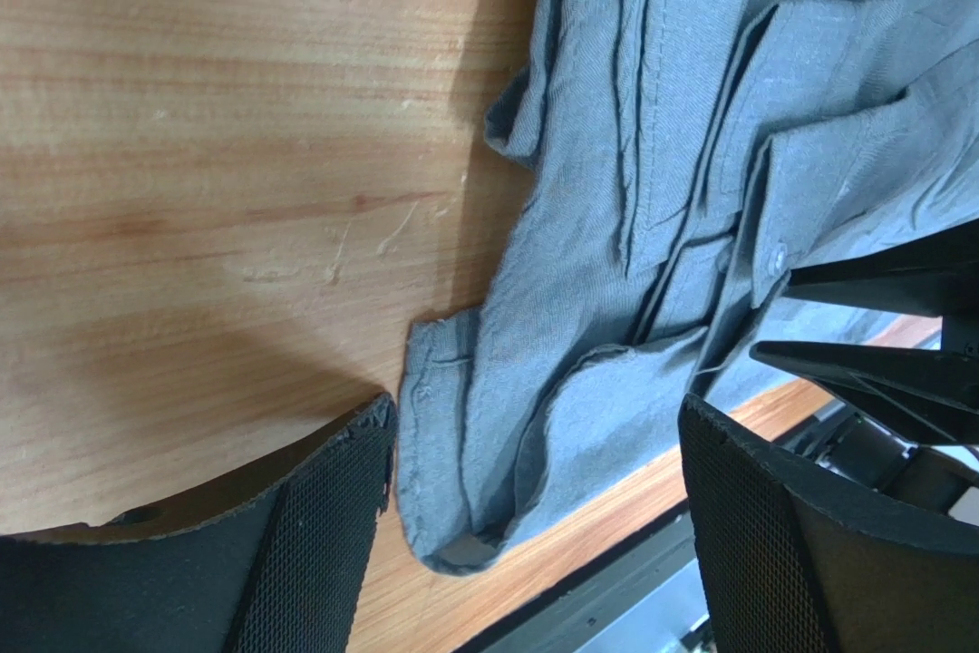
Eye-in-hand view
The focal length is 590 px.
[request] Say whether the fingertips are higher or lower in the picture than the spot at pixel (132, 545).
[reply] Higher.
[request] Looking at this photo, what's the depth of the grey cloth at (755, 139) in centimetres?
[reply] 16.5 cm.
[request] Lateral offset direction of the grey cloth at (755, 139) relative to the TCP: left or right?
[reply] Right.
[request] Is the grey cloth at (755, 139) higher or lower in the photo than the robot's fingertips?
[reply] Higher.
